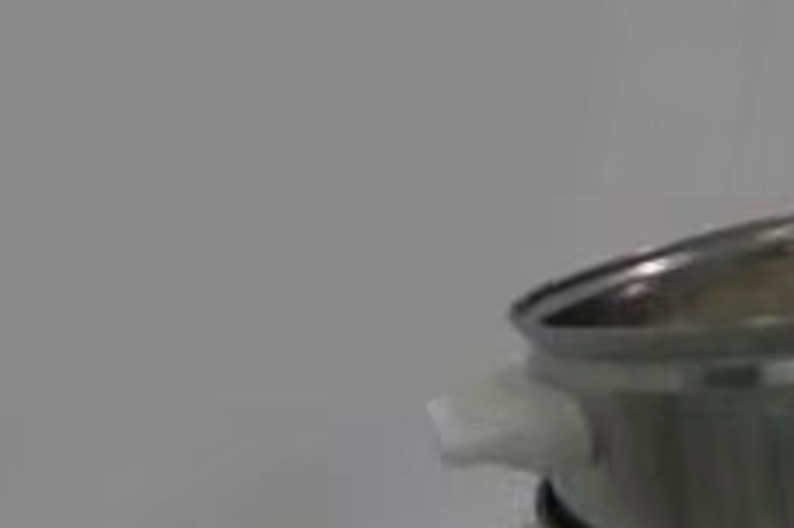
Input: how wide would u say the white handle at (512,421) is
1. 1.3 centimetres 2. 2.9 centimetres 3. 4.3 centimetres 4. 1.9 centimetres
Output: 3
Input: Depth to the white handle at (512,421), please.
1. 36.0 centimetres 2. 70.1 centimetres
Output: 1
